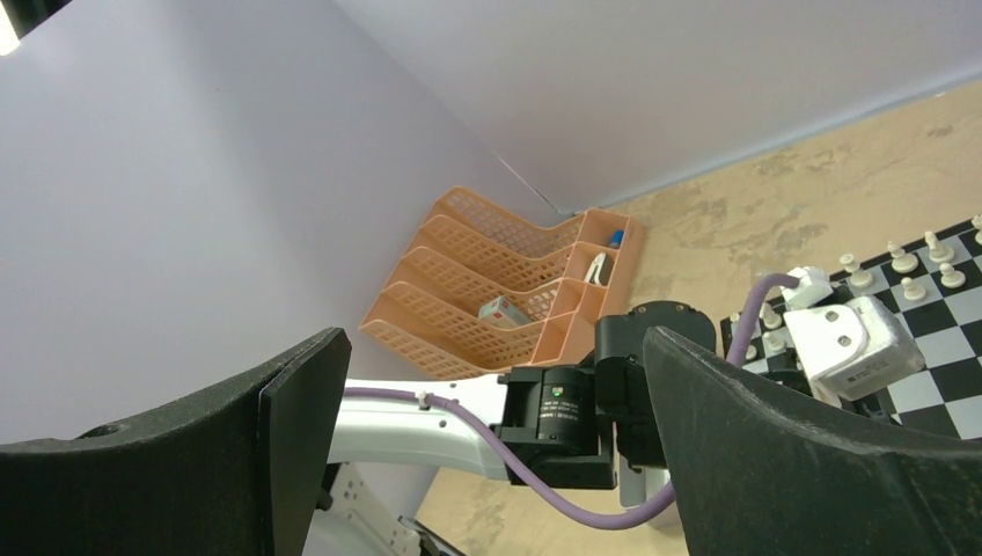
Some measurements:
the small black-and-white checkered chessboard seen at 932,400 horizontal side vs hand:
Right.
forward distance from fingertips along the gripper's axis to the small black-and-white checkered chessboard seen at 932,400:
9.4 cm.
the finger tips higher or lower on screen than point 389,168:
Lower.
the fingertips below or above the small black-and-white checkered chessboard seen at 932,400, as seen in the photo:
Above.
